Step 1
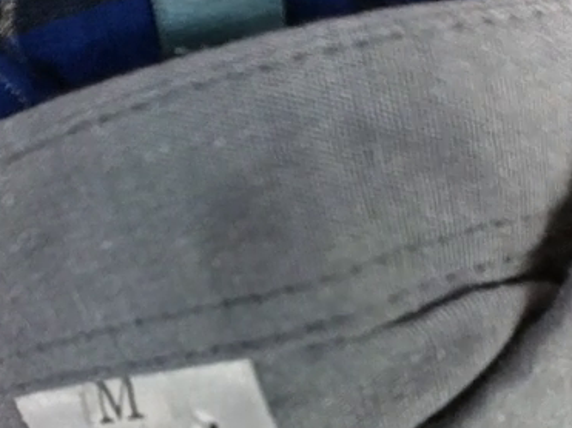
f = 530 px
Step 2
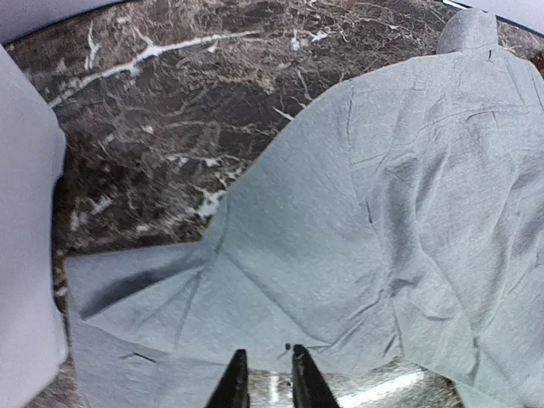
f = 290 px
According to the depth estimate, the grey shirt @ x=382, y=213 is 20.8 centimetres from the camera.
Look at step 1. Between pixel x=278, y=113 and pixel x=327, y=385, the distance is 2.9 centimetres.
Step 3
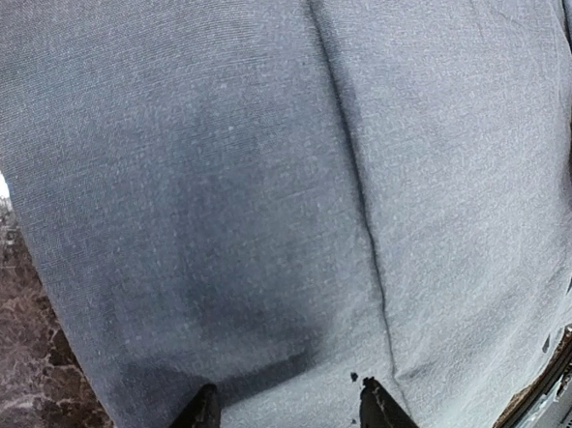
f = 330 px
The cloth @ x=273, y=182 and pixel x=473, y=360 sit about 13.4 centimetres from each other.
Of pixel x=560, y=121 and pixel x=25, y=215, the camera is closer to pixel x=25, y=215.
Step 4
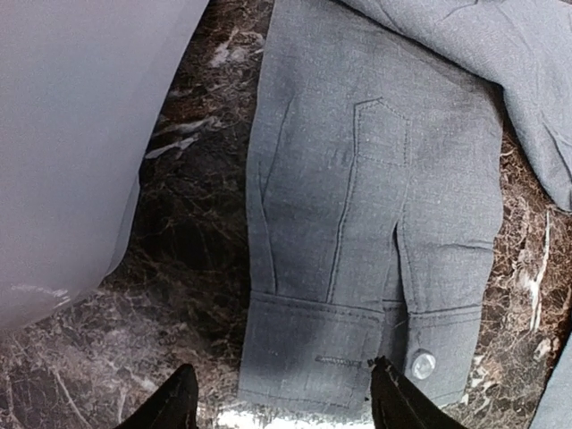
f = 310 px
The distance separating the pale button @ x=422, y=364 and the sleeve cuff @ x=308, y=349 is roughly 5.6 centimetres.
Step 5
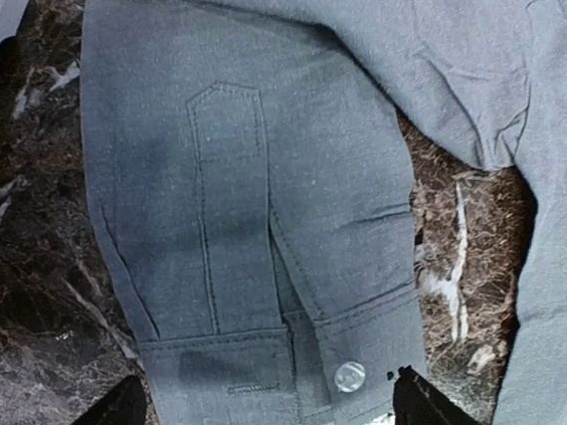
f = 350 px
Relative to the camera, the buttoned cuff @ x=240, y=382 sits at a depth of 12.5 centimetres.
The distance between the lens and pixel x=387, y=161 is 13.5 centimetres.
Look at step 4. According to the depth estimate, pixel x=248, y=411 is 12.1 centimetres from the camera.
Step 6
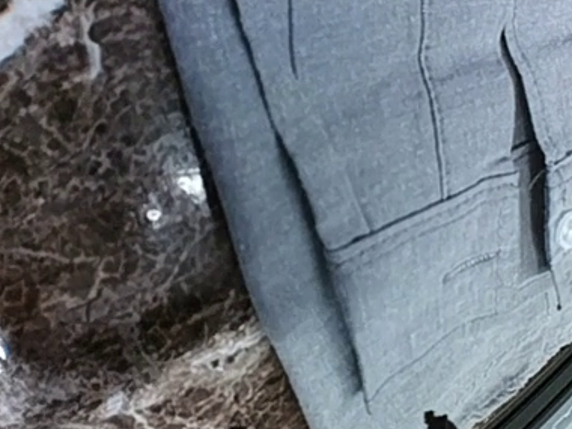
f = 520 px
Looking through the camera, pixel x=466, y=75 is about 11.4 centimetres away.
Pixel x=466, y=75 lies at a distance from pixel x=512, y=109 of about 1.8 centimetres.
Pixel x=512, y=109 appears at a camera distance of 12.2 centimetres.
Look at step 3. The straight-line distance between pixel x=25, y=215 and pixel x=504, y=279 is 19.4 centimetres.
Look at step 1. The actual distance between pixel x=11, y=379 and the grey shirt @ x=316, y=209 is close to 4.0 centimetres.
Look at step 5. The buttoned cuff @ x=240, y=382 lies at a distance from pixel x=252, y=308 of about 3.1 centimetres.
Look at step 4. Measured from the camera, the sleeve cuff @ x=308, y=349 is 12.5 centimetres away.
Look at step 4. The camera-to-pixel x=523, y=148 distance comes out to 13.7 centimetres.
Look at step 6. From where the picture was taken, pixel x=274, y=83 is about 9.3 centimetres away.
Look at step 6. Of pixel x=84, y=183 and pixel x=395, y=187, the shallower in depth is pixel x=84, y=183.
